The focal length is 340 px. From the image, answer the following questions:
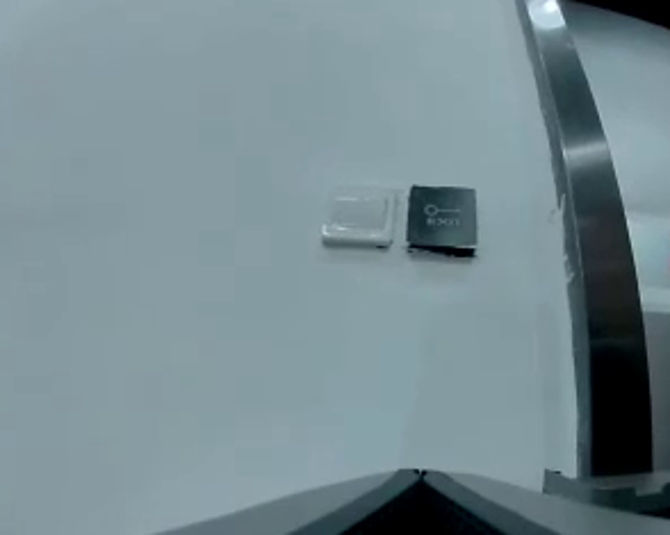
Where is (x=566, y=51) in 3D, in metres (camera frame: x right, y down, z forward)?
(0.370, -0.386, 0.453)

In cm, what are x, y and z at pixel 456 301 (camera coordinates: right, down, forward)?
(13.6, 3.8, 36.8)

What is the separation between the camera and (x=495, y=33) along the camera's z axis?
0.539 meters

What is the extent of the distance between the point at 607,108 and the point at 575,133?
0.507 metres

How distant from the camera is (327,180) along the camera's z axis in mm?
459

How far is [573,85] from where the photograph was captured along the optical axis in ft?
1.370

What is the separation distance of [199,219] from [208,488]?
13.17 inches

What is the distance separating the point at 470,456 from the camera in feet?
0.978

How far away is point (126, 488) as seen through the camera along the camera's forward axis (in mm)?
352

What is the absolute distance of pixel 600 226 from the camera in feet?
1.054

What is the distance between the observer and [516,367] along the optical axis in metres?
0.324

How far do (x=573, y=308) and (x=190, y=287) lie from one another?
45.9cm

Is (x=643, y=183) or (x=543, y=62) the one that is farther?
(x=643, y=183)

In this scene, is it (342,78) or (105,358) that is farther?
(342,78)

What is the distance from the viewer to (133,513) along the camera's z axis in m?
0.338

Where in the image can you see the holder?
(648, 490)

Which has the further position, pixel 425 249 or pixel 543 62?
pixel 543 62

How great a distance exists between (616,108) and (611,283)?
2.302 feet
